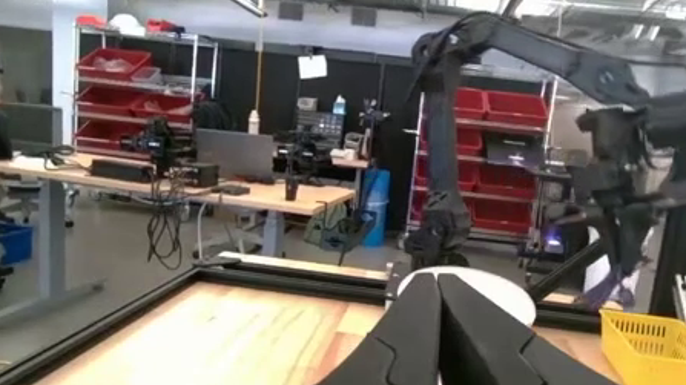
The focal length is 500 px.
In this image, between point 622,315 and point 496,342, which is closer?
point 496,342

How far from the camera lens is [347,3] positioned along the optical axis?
16.784ft

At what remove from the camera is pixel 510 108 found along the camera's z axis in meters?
4.208

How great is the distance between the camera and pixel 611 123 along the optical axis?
0.585 meters

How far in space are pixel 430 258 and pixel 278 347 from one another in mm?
261

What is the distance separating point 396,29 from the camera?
5057mm

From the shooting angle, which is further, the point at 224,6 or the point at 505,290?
the point at 224,6

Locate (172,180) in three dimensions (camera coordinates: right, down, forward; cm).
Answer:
(-71.7, -4.9, 220.0)

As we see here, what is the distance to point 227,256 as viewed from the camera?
0.913m

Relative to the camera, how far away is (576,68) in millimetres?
612

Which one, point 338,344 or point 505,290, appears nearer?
point 505,290

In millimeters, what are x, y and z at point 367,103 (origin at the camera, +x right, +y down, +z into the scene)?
(249, -853, 4827)

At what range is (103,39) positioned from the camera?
16.708 ft

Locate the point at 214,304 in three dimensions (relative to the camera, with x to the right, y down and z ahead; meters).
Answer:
(-0.182, 0.161, 0.726)

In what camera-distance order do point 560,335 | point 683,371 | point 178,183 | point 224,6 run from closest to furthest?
1. point 683,371
2. point 560,335
3. point 178,183
4. point 224,6

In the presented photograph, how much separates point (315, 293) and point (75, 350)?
13.46 inches

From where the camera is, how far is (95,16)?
5.283m

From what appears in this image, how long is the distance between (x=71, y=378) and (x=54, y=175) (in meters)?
1.989

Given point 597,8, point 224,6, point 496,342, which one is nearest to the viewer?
point 496,342

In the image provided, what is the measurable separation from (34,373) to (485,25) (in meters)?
0.666

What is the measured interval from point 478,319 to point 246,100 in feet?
16.810

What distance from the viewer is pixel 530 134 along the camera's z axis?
4.114m

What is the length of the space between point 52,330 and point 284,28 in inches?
141.44
